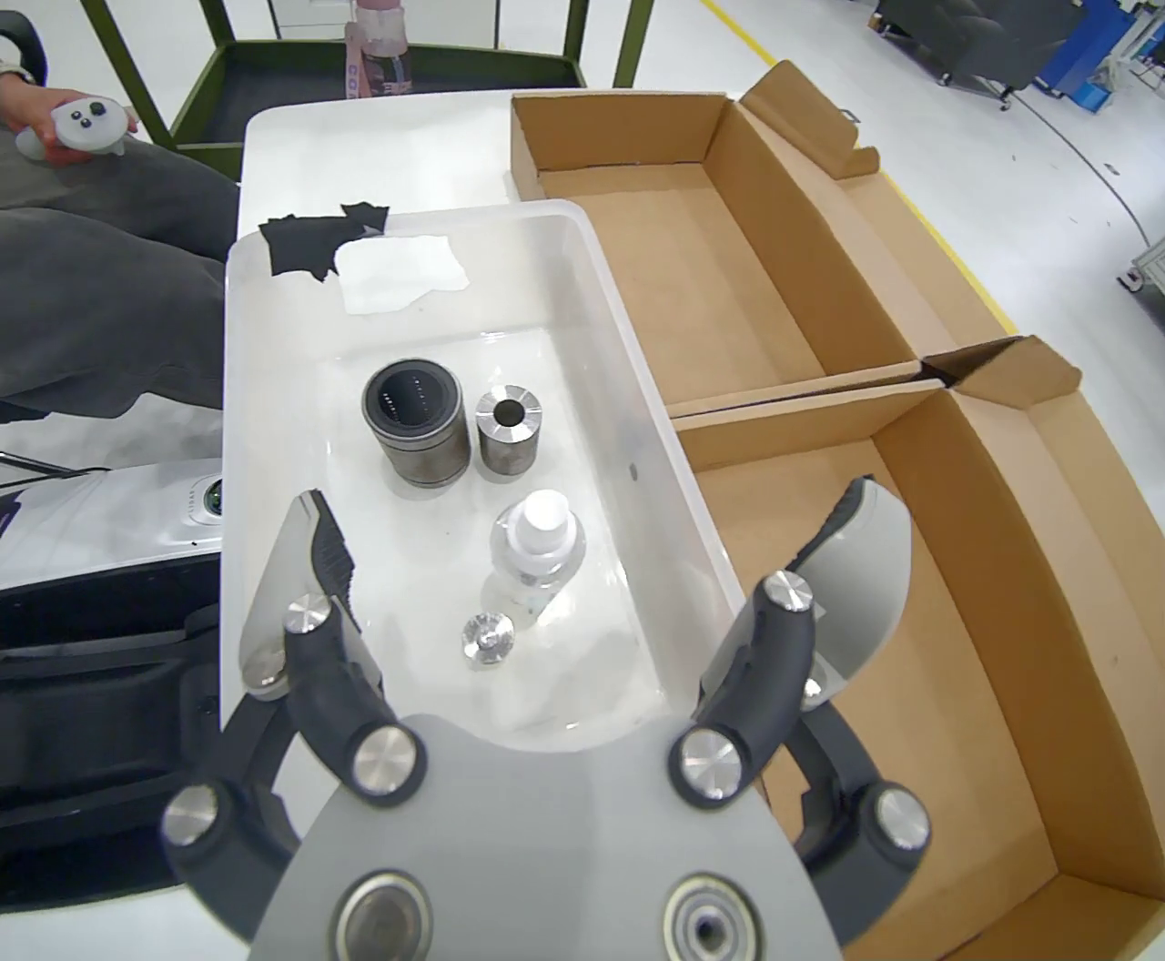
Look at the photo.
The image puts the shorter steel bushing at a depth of 10.4 inches.
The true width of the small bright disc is 1.0 inches.
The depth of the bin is 8.7 inches.
